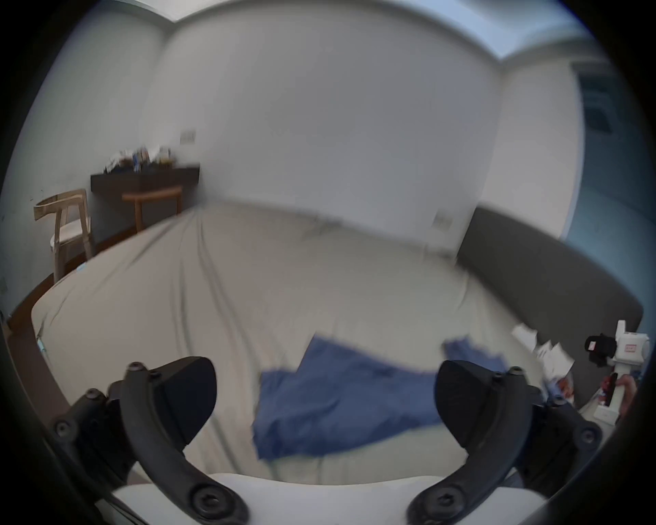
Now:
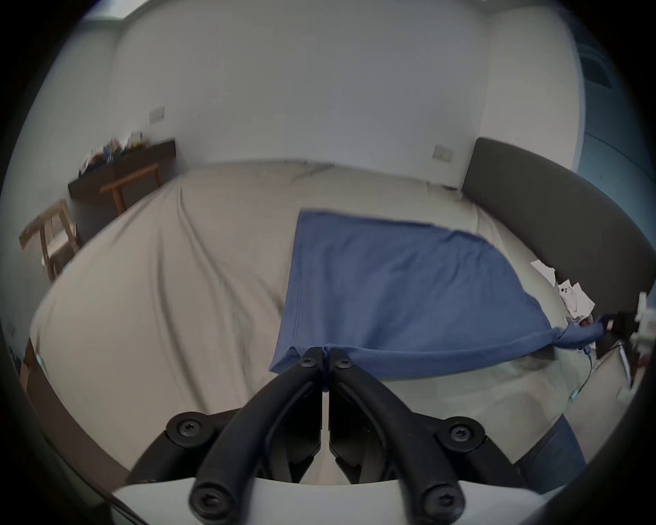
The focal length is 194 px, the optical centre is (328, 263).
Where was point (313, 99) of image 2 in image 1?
[332, 159]
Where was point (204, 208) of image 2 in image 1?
[223, 250]
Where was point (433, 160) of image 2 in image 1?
[434, 225]
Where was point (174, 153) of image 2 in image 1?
[197, 179]
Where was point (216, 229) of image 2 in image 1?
[234, 276]
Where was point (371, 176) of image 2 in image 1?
[374, 239]
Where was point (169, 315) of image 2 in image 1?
[192, 346]
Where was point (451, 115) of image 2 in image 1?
[455, 184]
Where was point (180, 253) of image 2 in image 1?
[202, 292]
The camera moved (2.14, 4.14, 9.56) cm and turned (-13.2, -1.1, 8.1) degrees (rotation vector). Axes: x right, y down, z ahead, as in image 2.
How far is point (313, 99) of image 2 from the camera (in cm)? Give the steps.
In image 1: (332, 159)
Lens distortion: too large to triangulate
Estimated depth ≈ 92.9 cm
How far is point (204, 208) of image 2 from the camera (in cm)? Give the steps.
In image 1: (223, 250)
Lens distortion: too large to triangulate
Estimated depth ≈ 54.7 cm
